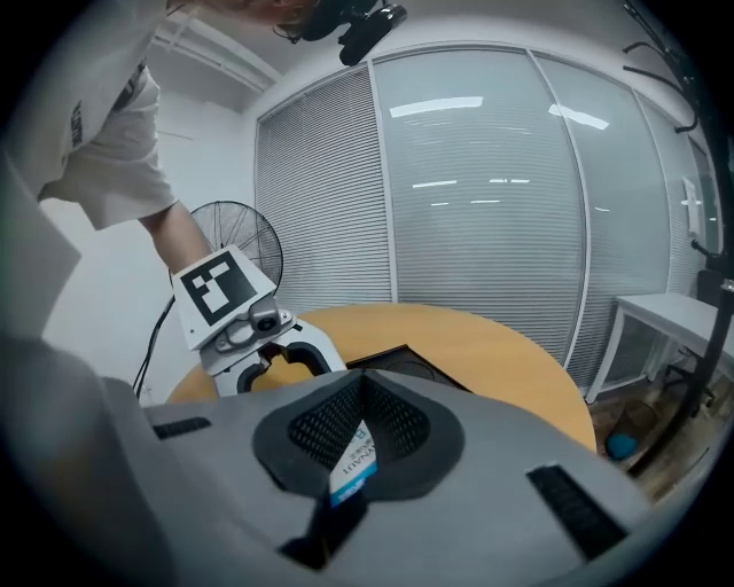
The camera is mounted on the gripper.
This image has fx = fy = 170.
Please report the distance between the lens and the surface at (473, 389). 0.280 m.
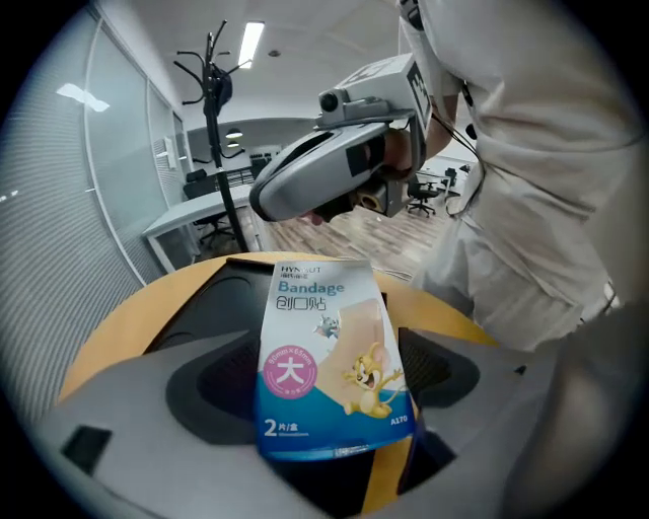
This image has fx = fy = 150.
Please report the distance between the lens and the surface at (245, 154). 3.683 m.
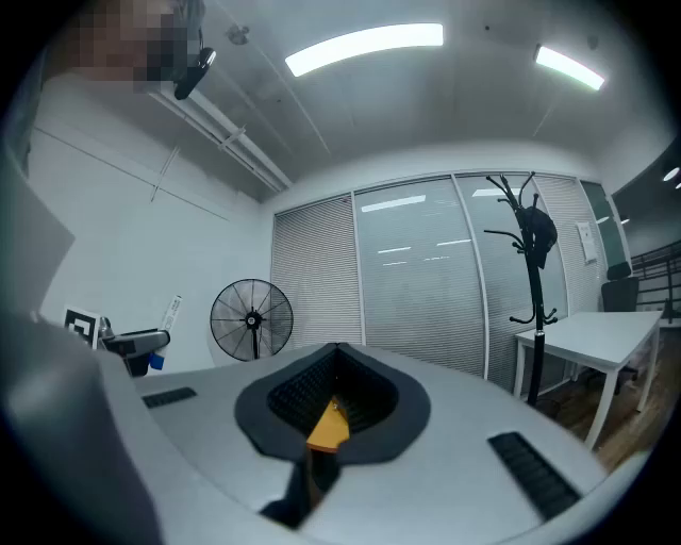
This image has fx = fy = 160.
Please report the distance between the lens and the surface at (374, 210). 1.555 m.
